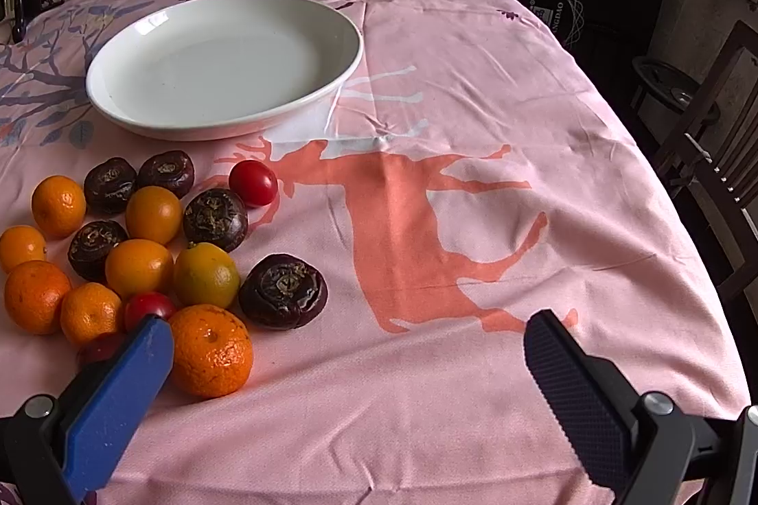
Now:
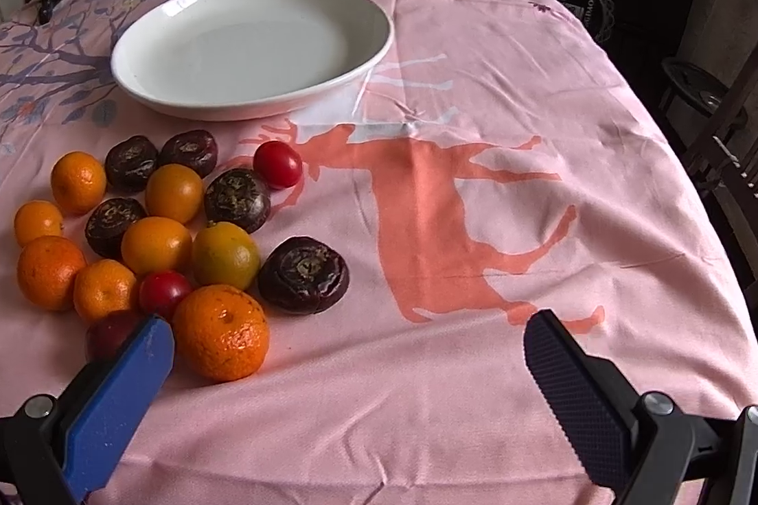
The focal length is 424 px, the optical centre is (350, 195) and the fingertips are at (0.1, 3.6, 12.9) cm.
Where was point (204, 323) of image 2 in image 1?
[189, 342]
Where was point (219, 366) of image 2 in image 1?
[206, 384]
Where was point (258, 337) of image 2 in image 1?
[242, 354]
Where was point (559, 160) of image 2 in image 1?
[529, 168]
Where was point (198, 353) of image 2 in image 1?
[186, 371]
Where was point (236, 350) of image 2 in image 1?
[222, 367]
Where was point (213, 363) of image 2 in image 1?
[201, 381]
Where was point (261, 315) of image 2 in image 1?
[244, 332]
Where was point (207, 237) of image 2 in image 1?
[187, 257]
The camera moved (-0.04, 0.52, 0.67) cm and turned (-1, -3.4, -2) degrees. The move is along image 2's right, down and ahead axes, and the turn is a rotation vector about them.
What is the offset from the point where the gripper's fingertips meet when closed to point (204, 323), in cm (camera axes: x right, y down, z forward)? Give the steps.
Match in image 1: (189, 342)
Lens distortion: too large to triangulate
Depth by eye ~ 16.6 cm
Right of the camera ~ -6.2 cm
Down from the camera ~ 5.4 cm
Offset = (right, down, depth) - fingertips = (-6.2, 5.4, 16.6) - (0.1, 3.6, 12.9) = (-6.3, 1.8, 3.7) cm
Would the fingertips close on that exact spot? no
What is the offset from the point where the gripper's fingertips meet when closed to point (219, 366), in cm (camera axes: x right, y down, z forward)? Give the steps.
Match in image 1: (206, 384)
Lens distortion: too large to triangulate
Depth by eye ~ 16.3 cm
Right of the camera ~ -5.6 cm
Down from the camera ~ 7.3 cm
Offset = (right, down, depth) - fingertips = (-5.6, 7.3, 16.3) - (0.1, 3.6, 12.9) = (-5.7, 3.7, 3.4) cm
Would the fingertips close on that exact spot? no
